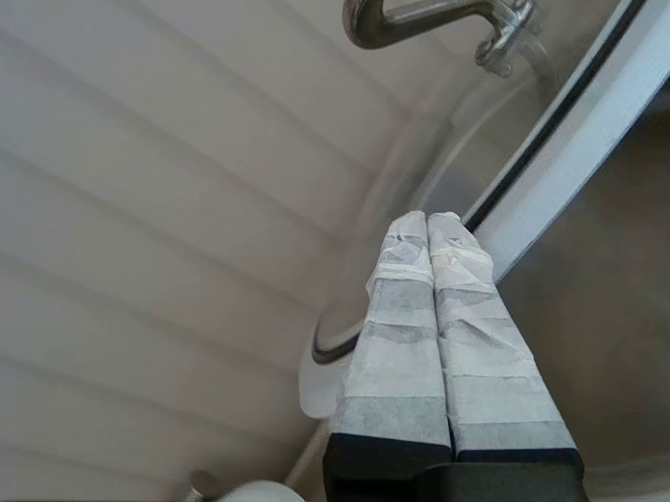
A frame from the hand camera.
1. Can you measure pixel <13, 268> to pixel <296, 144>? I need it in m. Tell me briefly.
I'd say 0.260 m.
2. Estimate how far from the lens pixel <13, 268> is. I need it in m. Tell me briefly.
I'd estimate 0.416 m.
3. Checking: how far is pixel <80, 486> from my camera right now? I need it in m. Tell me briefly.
Pixel <80, 486> sits about 0.486 m away.
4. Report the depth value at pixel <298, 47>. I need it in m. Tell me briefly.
0.447 m, roughly.
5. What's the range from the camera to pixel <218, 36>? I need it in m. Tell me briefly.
Pixel <218, 36> sits about 0.423 m away.
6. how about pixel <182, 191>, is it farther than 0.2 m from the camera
Yes.
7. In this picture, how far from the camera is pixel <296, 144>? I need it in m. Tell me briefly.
The camera is 0.471 m from pixel <296, 144>.
